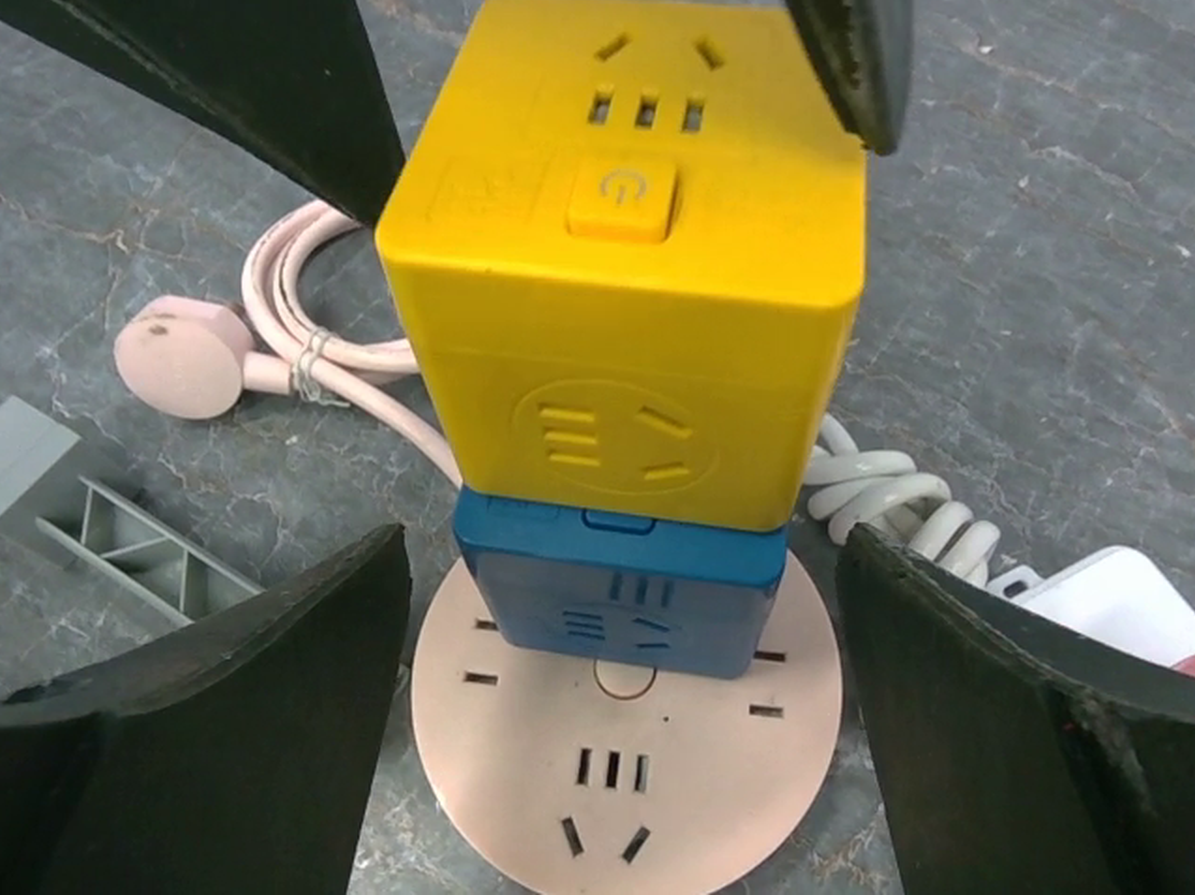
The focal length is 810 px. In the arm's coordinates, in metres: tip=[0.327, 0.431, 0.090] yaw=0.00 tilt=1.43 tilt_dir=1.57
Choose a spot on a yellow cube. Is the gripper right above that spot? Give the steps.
Yellow cube: pixel (620, 231)
Spot straight below the gripper: (622, 539)
Offset right in the image ≈ 0.000 m
Offset up in the image ≈ 0.008 m
Image right, in the arm's axes = (cos(yaw), sin(yaw)) = (cos(0.00), sin(0.00)) = (1.000, 0.000)
Image up, in the arm's axes = (-sin(yaw), cos(yaw)) = (0.000, 1.000)
Move = offset right · image right + offset up · image up = 0.000 · (1.000, 0.000) + 0.008 · (0.000, 1.000) = (0.000, 0.008) m
Goal = tip + move = (0.327, 0.431) + (0.000, 0.008) = (0.327, 0.439) m
Distance to move = √(0.000² + 0.008²) = 0.008 m
Lined up (within 0.02 m)? 0.008 < 0.02, so yes
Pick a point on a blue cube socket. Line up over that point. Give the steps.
Blue cube socket: pixel (615, 586)
Spot straight below the gripper: (622, 539)
Offset right in the image ≈ -0.002 m
Offset up in the image ≈ -0.008 m
Image right, in the arm's axes = (cos(yaw), sin(yaw)) = (cos(0.00), sin(0.00)) = (1.000, 0.000)
Image up, in the arm's axes = (-sin(yaw), cos(yaw)) = (0.000, 1.000)
Move = offset right · image right + offset up · image up = -0.002 · (1.000, 0.000) + (-0.008) · (0.000, 1.000) = (-0.002, -0.008) m
Goal = tip + move = (0.327, 0.431) + (-0.002, -0.008) = (0.325, 0.423) m
Distance to move = √((-0.002)² + (-0.008)²) = 0.008 m
Lined up before moving (within 0.02 m)? 0.008 < 0.02, so yes
